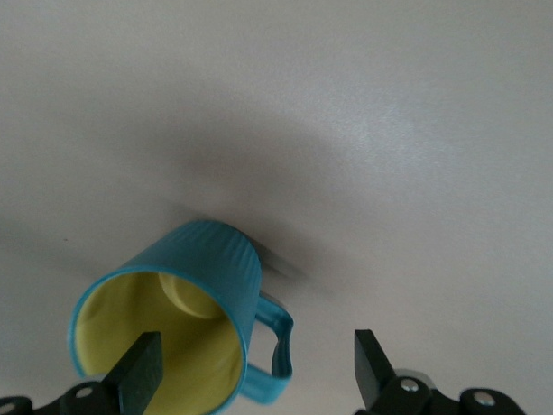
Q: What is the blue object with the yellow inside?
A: A mug with a handle
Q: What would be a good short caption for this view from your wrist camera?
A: Mug near open gripper fingers
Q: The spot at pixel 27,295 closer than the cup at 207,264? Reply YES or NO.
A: NO
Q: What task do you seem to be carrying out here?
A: I seem to be reaching for a mug, perhaps to pick it up.
